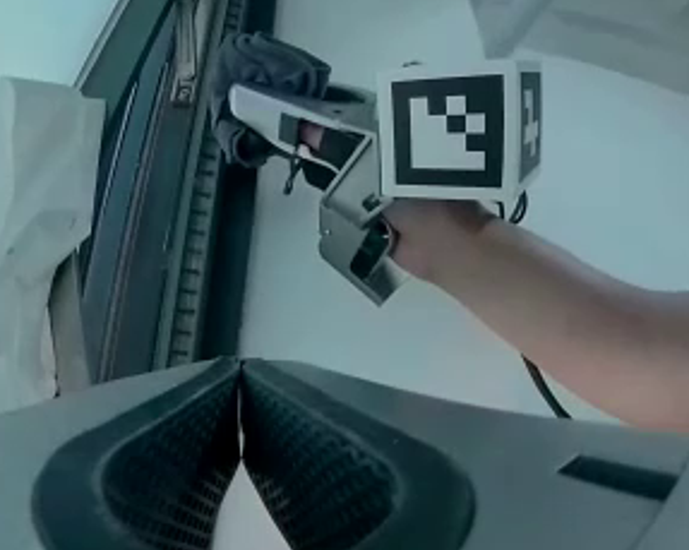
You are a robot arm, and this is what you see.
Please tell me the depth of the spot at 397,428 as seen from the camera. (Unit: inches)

About 3.2in.

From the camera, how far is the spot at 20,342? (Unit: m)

The depth is 0.186m.

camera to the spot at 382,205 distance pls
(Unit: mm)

Close to 194mm.

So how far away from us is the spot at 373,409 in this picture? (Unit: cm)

The depth is 8.9cm.

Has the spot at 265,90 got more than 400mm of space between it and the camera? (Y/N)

N

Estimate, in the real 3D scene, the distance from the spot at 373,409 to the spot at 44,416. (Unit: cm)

Roughly 7.5cm.

